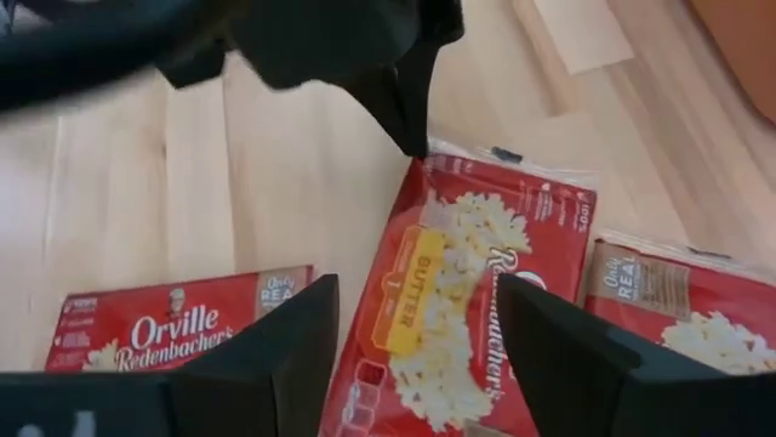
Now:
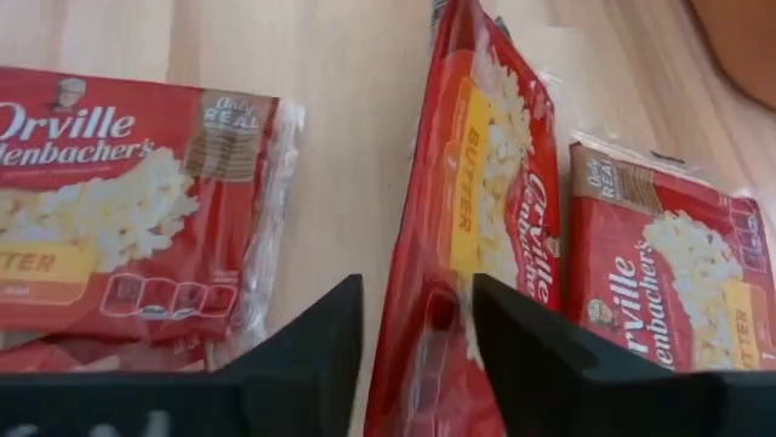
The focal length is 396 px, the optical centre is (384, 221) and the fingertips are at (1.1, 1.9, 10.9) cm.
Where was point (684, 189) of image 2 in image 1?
[727, 288]
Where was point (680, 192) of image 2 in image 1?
[722, 291]
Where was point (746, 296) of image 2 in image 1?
out of view
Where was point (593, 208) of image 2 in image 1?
[603, 309]
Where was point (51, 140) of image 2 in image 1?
[172, 340]
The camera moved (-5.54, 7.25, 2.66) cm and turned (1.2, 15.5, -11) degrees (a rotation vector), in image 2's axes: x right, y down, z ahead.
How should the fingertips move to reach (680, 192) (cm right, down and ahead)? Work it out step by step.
Same point in image 1: (722, 291)
Lens distortion: small
With the camera's turn undone = (722, 291) rotated by (-1.2, -15.5, 11) degrees = (554, 332)
Shift in y = 332 - 192 = 140 px
Pixels from centre = 332 - 221 = 111 px
Depth = (focal length · move down - pixels from centre · move ahead) / shift = (396 · 7.25 - 111 · 2.66) / 140 = (2871 - 295.26) / 140 = 2575.74 / 140 = 18.4 cm
Right of the camera ≈ 14.0 cm
Down from the camera ≈ -1.4 cm
From the fingertips = (right, down, depth) - fingertips = (14.0, -1.4, 18.4) - (1.1, 1.9, 10.9) = (12.9, -3.3, 7.5) cm
Would closing now pinch that exact spot? no
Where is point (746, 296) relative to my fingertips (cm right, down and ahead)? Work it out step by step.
Same point in image 1: out of view, so can't triangulate
Depth ≈ 18.2 cm
Right of the camera ≈ 16.9 cm
Down from the camera ≈ 3.5 cm
From the fingertips = (right, down, depth) - fingertips = (16.9, 3.5, 18.2) - (1.1, 1.9, 10.9) = (15.8, 1.6, 7.3) cm
Would closing now pinch that exact spot? no
